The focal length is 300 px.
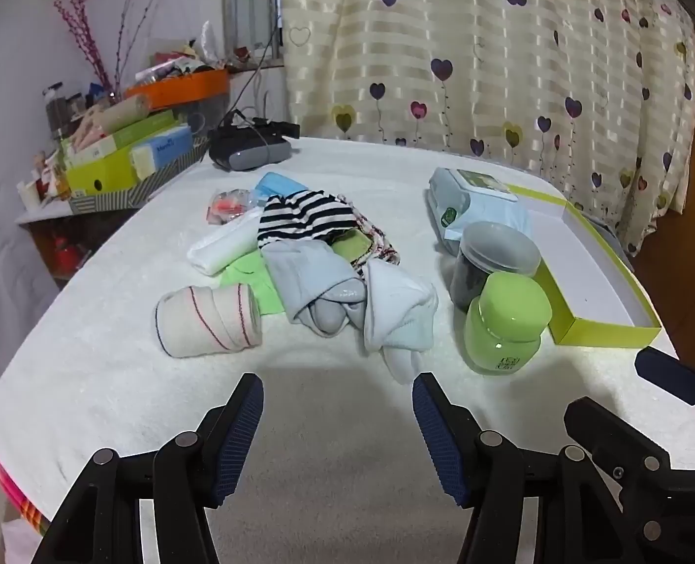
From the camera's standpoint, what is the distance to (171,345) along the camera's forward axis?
0.178 m

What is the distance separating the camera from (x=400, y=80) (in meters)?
0.641

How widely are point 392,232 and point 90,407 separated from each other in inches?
13.36

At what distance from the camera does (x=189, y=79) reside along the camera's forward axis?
0.565 m

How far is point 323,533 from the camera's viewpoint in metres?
0.116

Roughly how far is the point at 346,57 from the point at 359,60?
3.2cm

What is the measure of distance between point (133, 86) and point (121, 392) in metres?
0.862

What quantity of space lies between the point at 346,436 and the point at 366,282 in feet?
0.318

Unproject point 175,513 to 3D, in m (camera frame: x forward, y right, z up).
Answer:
(0.043, -0.037, -0.049)

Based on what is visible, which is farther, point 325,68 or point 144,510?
point 325,68

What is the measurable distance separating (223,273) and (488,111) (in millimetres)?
765

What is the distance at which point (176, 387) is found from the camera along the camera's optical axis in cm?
17.8

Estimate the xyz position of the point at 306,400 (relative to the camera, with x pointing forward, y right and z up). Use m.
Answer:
(0.180, -0.026, -0.075)

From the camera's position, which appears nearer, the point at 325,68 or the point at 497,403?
the point at 497,403

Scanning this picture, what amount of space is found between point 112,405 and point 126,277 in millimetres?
160

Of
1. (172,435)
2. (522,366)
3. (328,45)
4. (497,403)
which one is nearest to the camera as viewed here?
(172,435)

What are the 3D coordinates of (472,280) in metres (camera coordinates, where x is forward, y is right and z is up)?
(0.224, 0.098, 0.002)

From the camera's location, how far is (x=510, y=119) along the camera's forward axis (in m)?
0.672

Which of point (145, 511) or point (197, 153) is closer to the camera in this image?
point (145, 511)

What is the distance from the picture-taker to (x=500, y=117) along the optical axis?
673mm

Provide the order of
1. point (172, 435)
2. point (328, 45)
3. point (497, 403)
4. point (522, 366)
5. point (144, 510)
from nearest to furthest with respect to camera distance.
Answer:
1. point (144, 510)
2. point (172, 435)
3. point (497, 403)
4. point (522, 366)
5. point (328, 45)

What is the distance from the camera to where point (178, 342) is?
178mm

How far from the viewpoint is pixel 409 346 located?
7.11 inches
